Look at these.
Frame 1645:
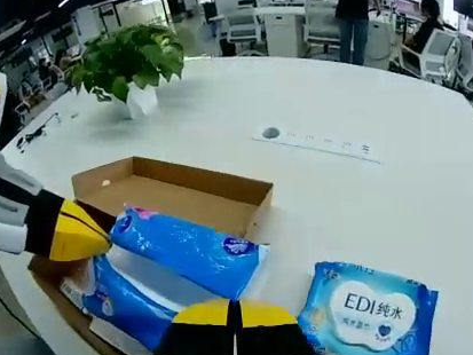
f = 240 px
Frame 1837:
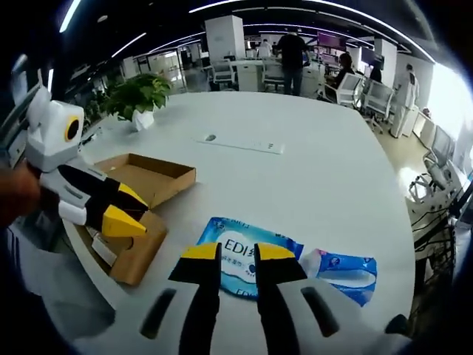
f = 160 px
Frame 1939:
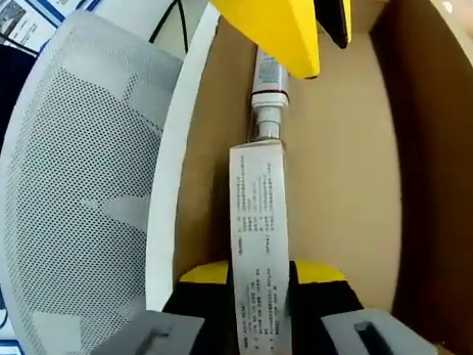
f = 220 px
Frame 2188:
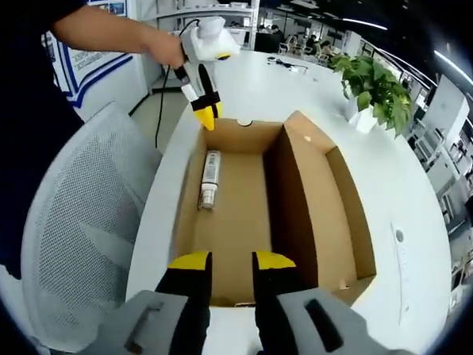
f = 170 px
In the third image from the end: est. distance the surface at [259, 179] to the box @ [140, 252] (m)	0.314
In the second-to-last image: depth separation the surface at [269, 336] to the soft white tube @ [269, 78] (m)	0.071
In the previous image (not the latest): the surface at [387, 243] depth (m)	0.124
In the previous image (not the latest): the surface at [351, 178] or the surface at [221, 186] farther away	surface at [351, 178]
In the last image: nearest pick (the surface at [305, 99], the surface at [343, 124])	surface at [343, 124]
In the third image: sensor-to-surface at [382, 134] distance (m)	0.140
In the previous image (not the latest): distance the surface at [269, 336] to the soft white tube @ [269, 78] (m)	0.170
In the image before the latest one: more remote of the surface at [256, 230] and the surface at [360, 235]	surface at [360, 235]
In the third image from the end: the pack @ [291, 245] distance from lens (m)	0.223
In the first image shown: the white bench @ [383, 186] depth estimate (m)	0.378
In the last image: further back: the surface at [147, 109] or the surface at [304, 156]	surface at [147, 109]
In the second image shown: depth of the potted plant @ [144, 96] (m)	0.562
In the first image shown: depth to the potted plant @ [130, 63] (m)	0.576
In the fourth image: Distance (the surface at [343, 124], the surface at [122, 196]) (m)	0.708
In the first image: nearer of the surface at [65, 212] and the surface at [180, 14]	surface at [65, 212]
